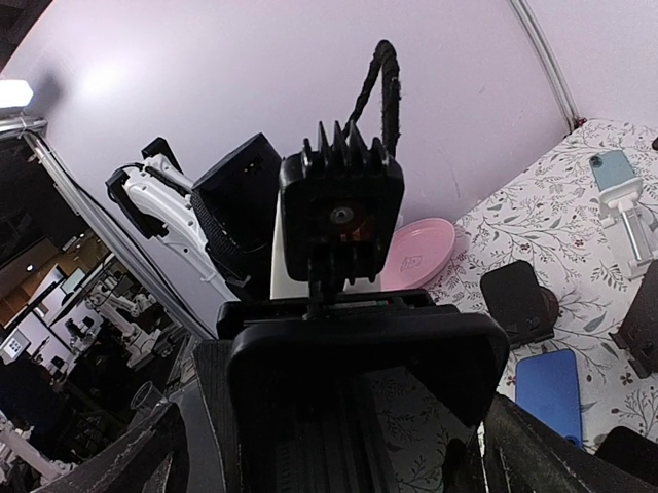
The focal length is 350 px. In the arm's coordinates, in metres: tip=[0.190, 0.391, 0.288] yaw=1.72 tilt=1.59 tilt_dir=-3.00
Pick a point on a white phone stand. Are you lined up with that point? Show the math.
White phone stand: pixel (629, 220)
Where the gripper would land if it went straight down: (334, 422)
Gap right in the picture ≈ 0.283 m
Gap up in the picture ≈ 0.232 m
Picture right, in the arm's axes = (cos(yaw), sin(yaw)) = (cos(1.72), sin(1.72)) = (-0.149, 0.989)
Picture up, in the arm's axes = (-sin(yaw), cos(yaw)) = (-0.989, -0.149)
Move = gap right × picture right + gap up × picture up = 0.283 × (-0.149, 0.989) + 0.232 × (-0.989, -0.149) = (-0.272, 0.245) m
Goal = tip + move = (0.190, 0.391) + (-0.272, 0.245) = (-0.082, 0.636) m
Distance to move = √((-0.272)² + 0.245²) = 0.366 m
Lined up (within 0.02 m)? 0.366 ≥ 0.02, so no
